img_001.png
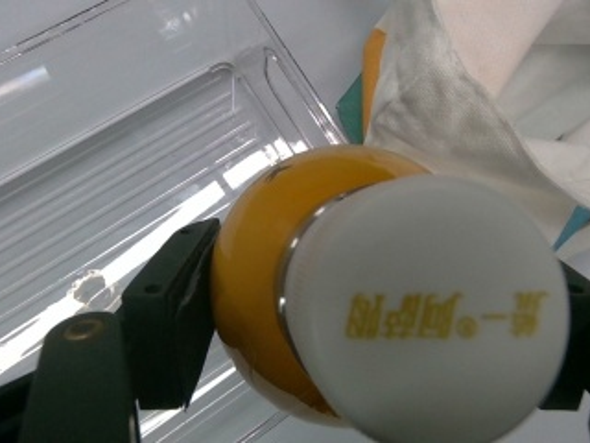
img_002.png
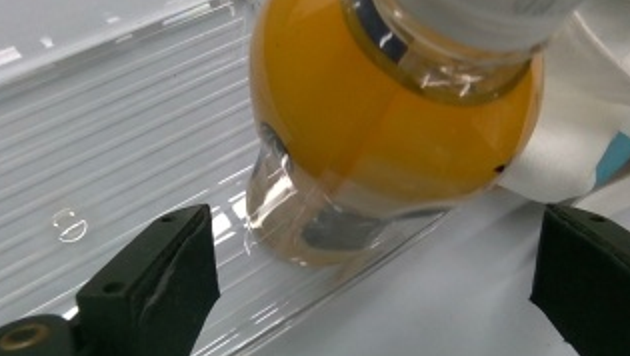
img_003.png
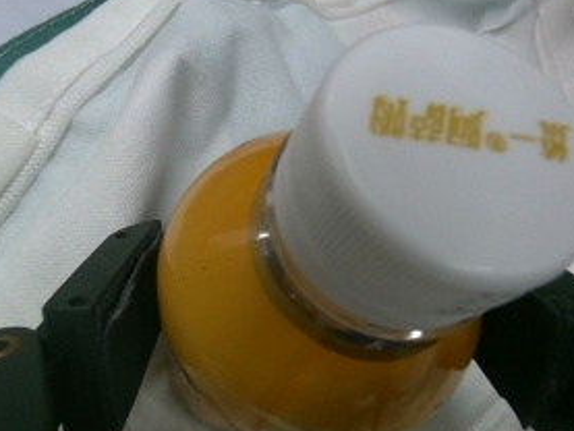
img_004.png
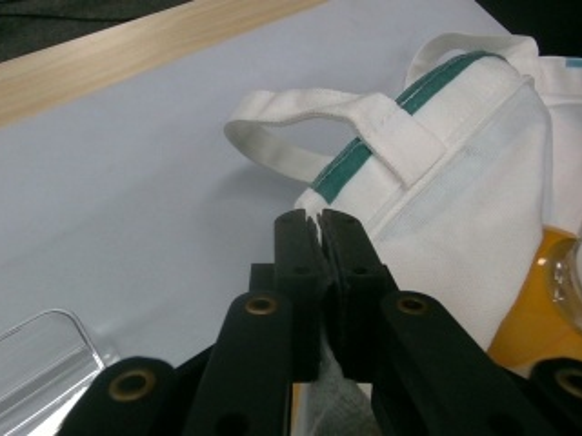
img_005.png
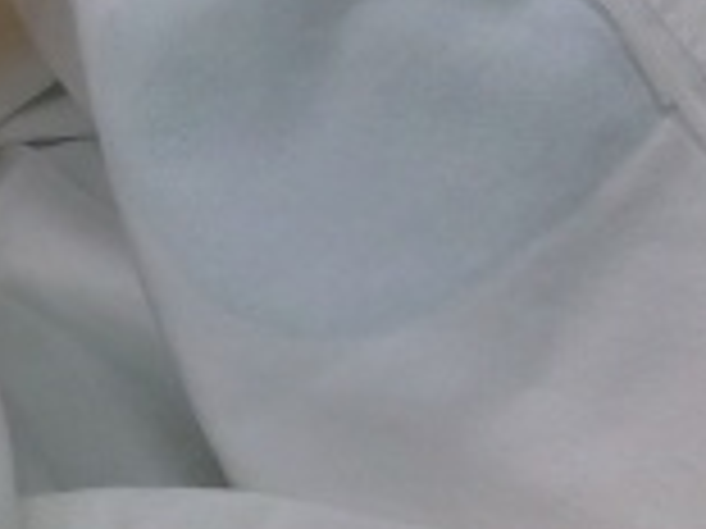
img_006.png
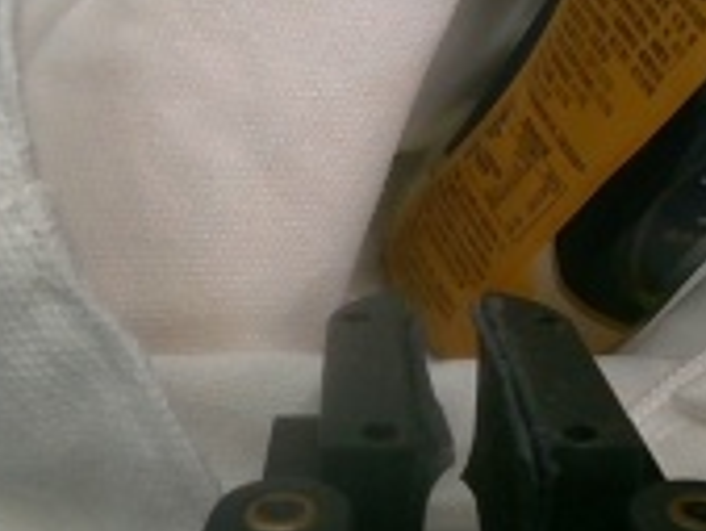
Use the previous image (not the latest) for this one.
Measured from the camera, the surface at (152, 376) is 23.2 cm away.
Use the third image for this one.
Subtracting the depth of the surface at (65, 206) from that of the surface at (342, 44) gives 10.3 cm.
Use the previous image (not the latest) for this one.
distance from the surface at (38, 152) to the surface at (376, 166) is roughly 13.5 cm
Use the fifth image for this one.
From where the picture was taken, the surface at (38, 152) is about 28.1 cm away.
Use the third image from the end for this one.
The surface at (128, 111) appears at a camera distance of 28.0 cm.
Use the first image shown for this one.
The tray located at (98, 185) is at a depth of 21.2 cm.
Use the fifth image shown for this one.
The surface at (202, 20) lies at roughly 19.0 cm from the camera.
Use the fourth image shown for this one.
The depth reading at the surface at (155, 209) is 25.5 cm.
